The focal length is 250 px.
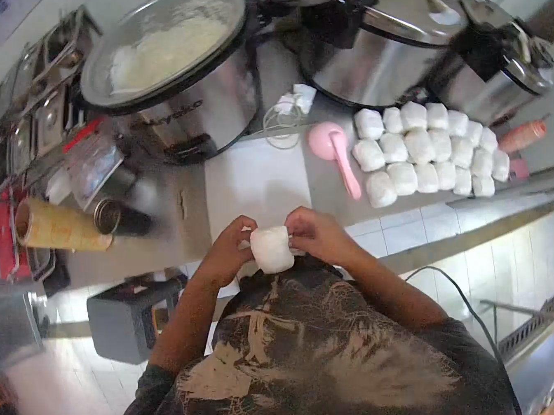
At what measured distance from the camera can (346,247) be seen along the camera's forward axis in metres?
0.40

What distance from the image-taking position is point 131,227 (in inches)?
25.70

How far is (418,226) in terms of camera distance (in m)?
1.41

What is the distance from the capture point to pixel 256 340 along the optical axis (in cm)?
28.7

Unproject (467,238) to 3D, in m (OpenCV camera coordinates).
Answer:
(1.329, 0.195, 1.405)

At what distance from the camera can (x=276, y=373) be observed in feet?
0.69

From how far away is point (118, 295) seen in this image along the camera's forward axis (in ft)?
3.21

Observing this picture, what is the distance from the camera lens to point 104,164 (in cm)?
51.2

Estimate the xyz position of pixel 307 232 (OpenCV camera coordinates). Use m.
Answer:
(0.056, 0.047, 0.469)

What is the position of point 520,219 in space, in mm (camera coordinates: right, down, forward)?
(1935, 38, 1325)

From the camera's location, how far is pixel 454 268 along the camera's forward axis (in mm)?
1363

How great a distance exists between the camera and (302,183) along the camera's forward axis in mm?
612

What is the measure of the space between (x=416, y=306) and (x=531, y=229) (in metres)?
2.13

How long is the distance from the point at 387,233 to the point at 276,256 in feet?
3.90

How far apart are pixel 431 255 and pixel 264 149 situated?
1.31 meters
